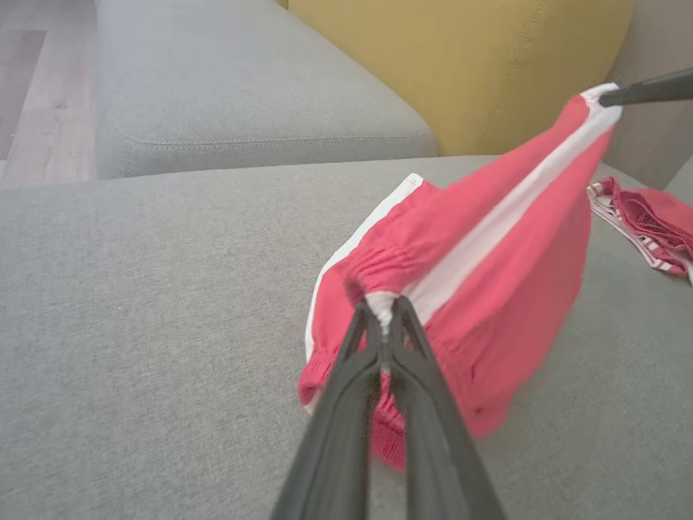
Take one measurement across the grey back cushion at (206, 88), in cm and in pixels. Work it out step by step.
Actual size ≈ 52.8 cm
Endpoints: (96, 89), (389, 88)
Apparent size = √((389 - 96)² + (89 - 88)²) = 293 px
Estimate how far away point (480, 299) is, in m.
0.126
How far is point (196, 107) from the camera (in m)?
0.497
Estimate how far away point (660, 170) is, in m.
0.742
